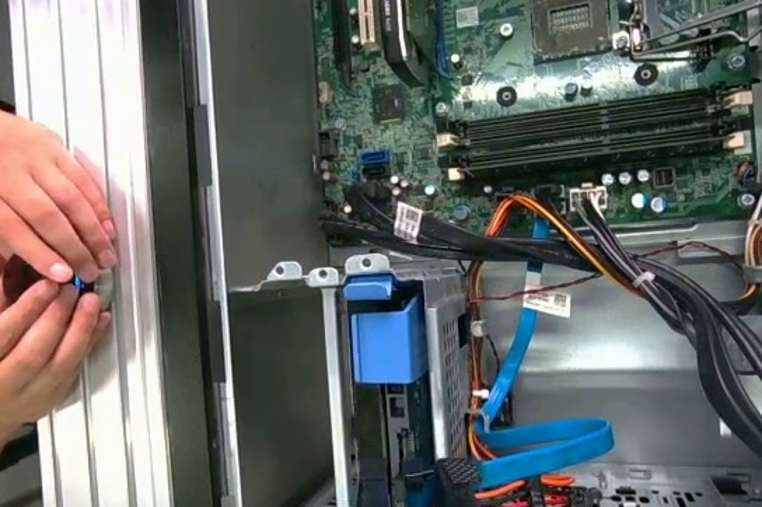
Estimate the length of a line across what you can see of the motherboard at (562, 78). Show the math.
Physical size ~ 24.8 cm
Opposite edges: (318, 78), (754, 78)
Size in the image = 754 - 318 = 436 px
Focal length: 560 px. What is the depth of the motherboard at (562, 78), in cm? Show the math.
Distance from the camera = focal length * physical size / size in the image = 560 * 24.8 / 436 = 31.9 cm
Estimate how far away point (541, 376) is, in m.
0.341
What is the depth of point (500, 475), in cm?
17.1
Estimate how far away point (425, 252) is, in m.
0.284
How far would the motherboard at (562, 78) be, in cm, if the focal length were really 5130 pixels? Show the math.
Distance from the camera = focal length * physical size / size in the image = 5130 * 24.8 / 436 = 291.8 cm
